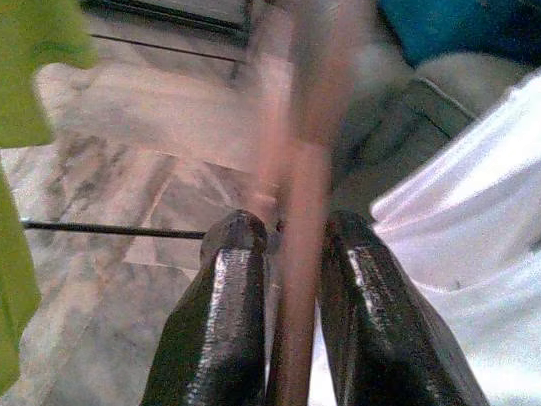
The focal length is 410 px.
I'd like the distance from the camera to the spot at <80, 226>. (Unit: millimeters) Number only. 815
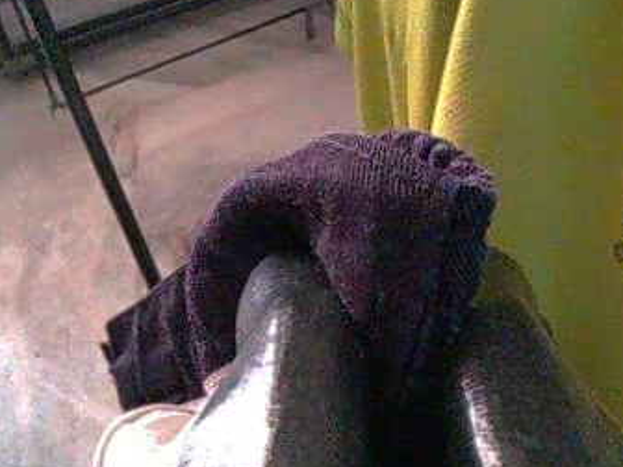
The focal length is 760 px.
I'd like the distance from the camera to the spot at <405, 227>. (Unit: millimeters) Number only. 64
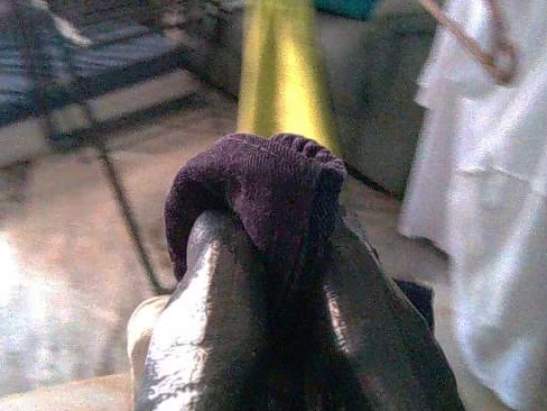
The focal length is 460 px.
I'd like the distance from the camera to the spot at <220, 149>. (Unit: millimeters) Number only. 79
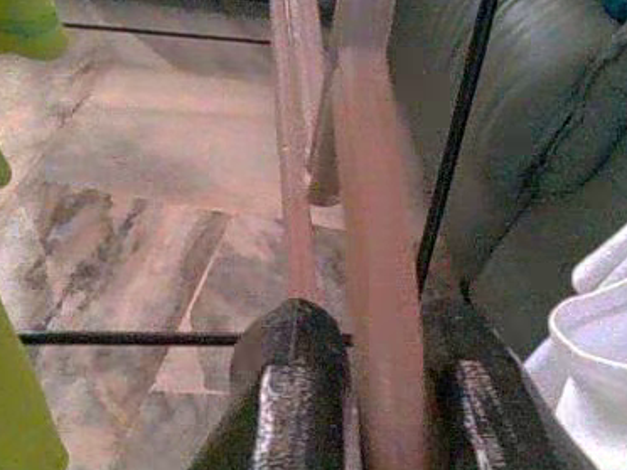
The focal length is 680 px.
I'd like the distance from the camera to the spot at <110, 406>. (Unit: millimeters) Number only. 822
